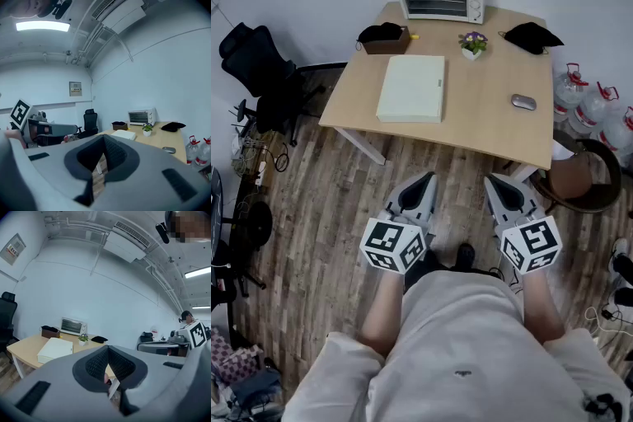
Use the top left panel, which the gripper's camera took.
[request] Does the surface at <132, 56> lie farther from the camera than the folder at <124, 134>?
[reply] Yes
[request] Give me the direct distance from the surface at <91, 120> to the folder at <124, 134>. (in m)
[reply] 1.537 m
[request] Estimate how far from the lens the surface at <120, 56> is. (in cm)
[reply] 131.2 cm
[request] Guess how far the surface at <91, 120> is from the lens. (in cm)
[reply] 200.4 cm
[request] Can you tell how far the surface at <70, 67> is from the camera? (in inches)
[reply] 81.7 in
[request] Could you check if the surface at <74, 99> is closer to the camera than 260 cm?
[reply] Yes
